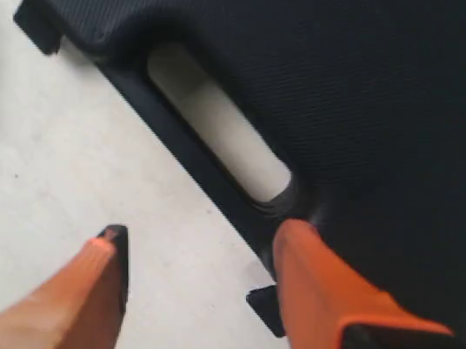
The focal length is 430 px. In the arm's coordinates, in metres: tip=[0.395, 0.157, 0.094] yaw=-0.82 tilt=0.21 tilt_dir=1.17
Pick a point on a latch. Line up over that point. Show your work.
Latch: at (265, 306)
Where the gripper would land: (216, 189)
Gap right in the picture: about 0.025 m
Gap up in the picture: about -0.060 m
Picture right, in the arm's axes = (cos(yaw), sin(yaw)) = (cos(-0.82), sin(-0.82)) = (0.682, -0.731)
Picture up, in the arm's axes = (-sin(yaw), cos(yaw)) = (0.731, 0.682)
Move = gap right * picture right + gap up * picture up = 0.025 * (0.682, -0.731) + (-0.060) * (0.731, 0.682) = (-0.027, -0.059) m
Target = tip + move = (0.395, 0.157) + (-0.027, -0.059) = (0.368, 0.098) m
Length of the move = sqrt((-0.027)^2 + (-0.059)^2) = 0.065 m
Already lined up (within 0.02 m)? 0.065 >= 0.02, so no
